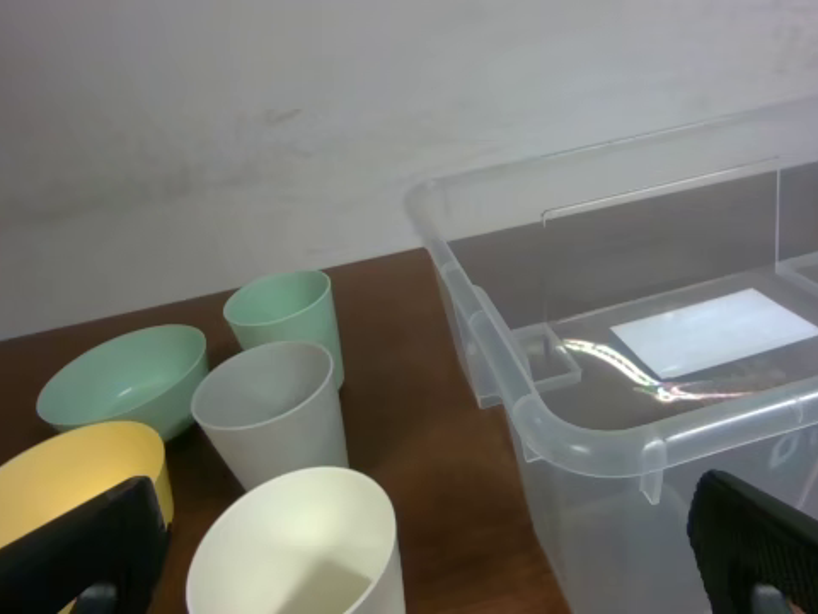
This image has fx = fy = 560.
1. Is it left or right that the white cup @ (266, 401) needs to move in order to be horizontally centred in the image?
right
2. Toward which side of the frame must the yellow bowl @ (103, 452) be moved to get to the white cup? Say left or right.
right
